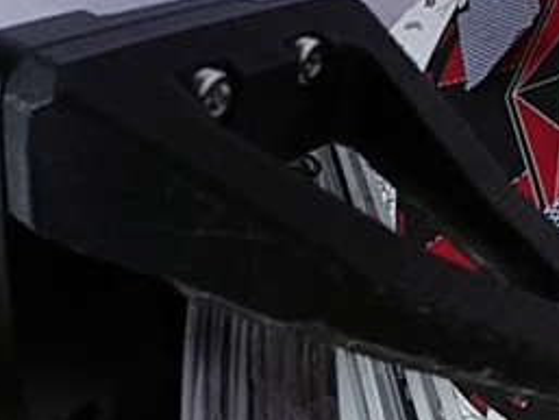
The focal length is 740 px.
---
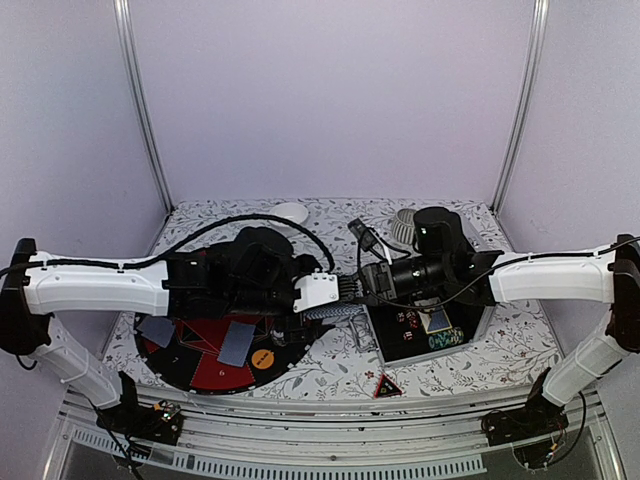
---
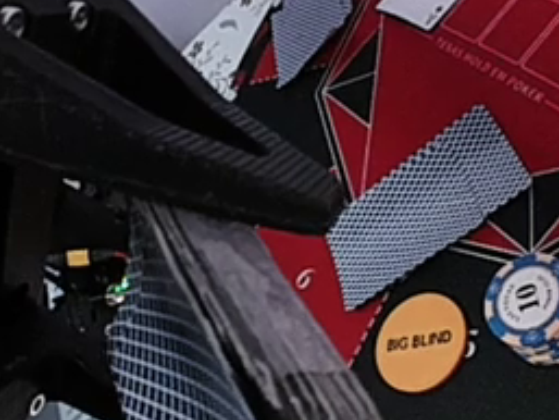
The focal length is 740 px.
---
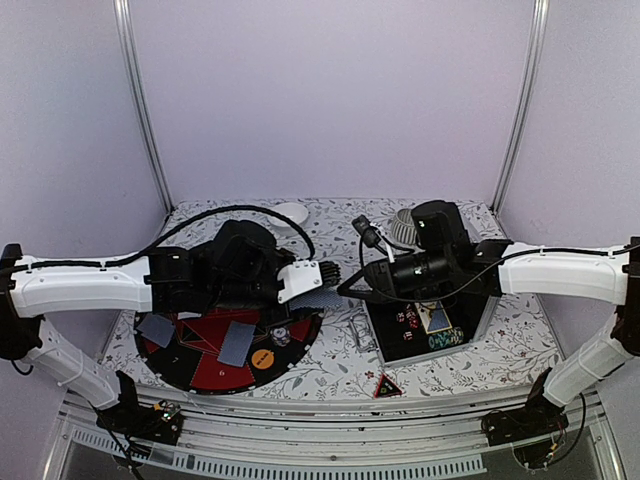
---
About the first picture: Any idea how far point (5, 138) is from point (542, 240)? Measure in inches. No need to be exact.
~3 inches

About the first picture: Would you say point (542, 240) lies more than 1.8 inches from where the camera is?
Yes

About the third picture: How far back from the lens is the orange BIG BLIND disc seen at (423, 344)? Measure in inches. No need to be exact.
13 inches or so.

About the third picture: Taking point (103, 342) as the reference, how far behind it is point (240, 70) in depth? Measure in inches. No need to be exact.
15 inches, approximately.

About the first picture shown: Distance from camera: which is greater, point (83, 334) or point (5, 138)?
Point (83, 334) is the farther one.

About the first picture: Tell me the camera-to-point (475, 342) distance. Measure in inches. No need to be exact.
3 inches.

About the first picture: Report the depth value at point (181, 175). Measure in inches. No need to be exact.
It's roughly 3 inches from the lens.

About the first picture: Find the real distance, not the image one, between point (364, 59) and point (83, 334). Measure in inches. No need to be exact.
That's roughly 2 inches.

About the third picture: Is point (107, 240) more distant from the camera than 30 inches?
No

